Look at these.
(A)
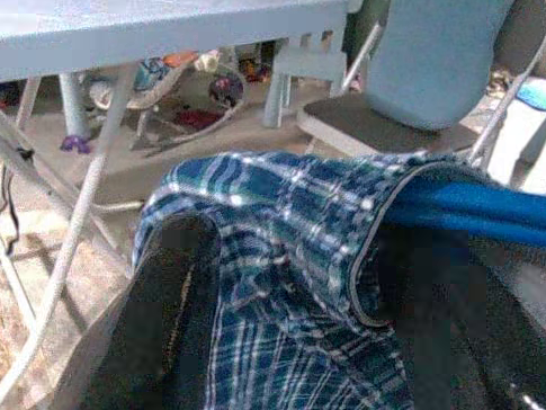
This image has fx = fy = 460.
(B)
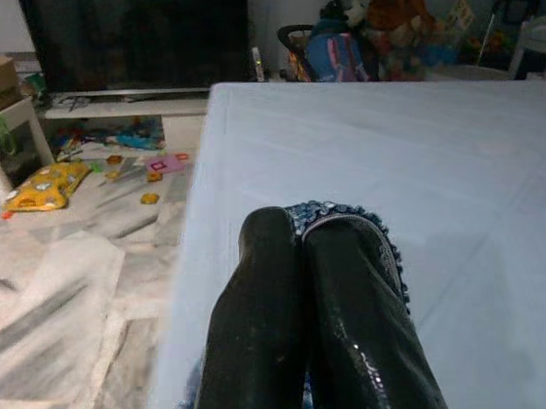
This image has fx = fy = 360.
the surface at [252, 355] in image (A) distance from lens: 4.5 inches
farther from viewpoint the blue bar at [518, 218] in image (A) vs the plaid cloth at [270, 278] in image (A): The plaid cloth
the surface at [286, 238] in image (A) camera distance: 3.4 inches
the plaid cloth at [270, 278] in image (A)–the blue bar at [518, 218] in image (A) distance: 1.9 inches
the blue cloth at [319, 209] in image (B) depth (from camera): 3.7 inches
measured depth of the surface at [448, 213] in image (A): 3.1 inches
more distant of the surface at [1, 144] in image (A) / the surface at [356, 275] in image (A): The surface at [1, 144] in image (A)
